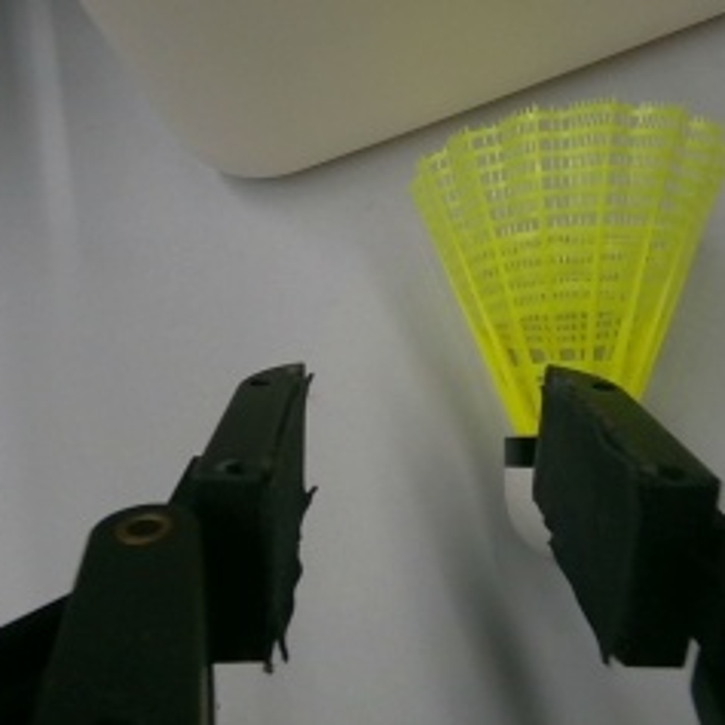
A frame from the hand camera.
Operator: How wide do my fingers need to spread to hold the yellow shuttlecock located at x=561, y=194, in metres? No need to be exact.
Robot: 0.05m.
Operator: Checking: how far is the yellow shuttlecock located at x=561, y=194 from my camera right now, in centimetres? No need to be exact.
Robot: 13cm.
